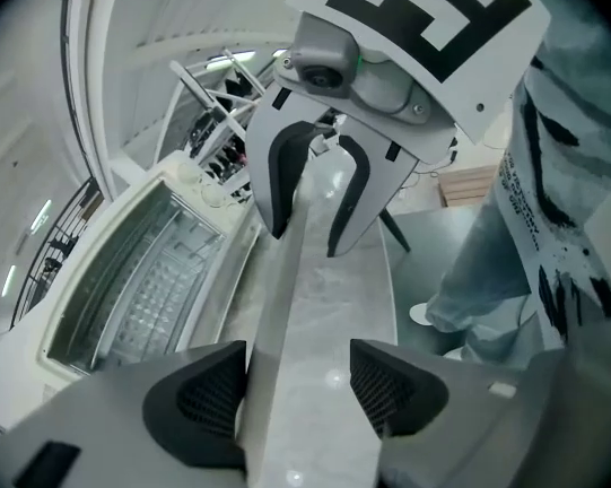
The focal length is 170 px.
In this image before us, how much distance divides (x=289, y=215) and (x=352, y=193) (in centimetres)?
5.7

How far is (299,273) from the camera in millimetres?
260

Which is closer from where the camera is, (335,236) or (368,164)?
(368,164)

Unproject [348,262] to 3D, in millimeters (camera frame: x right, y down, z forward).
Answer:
(56, 24, 219)

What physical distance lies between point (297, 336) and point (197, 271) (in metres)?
0.392

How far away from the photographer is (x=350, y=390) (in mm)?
124

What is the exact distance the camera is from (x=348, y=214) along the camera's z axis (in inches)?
4.57

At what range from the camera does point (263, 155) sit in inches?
4.26

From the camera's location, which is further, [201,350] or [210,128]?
[210,128]

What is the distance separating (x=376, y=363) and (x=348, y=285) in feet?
0.459

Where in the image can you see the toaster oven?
[128, 292]

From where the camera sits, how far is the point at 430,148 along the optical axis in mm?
77

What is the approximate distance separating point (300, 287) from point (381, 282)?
11.3cm

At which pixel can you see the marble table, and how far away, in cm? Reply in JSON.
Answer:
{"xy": [332, 305], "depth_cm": 19.4}

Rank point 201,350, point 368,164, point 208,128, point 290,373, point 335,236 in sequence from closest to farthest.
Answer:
1. point 201,350
2. point 368,164
3. point 335,236
4. point 290,373
5. point 208,128

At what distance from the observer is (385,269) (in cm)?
18.3

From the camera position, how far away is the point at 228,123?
37.83 inches

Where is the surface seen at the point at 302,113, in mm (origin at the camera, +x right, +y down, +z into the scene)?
(-2, -77, 88)

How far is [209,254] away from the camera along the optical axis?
1.296 ft
